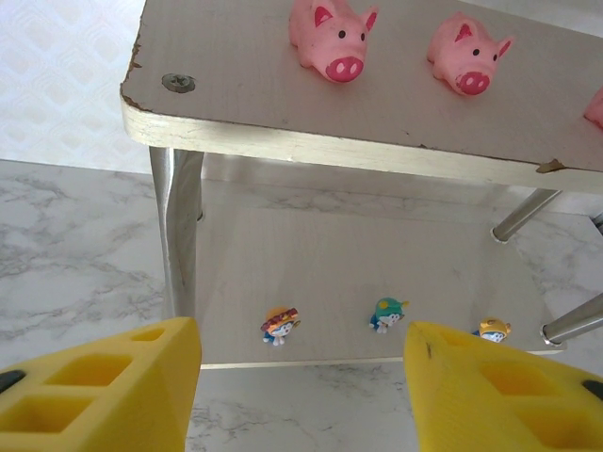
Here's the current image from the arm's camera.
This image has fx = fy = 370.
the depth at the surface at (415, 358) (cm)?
8.7 cm
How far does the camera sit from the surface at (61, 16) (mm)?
367 mm
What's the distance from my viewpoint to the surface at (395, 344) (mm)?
413 mm
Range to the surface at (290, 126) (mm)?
140 mm
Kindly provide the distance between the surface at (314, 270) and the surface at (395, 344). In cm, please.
12.4 cm
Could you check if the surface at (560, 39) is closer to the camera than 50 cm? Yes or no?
yes
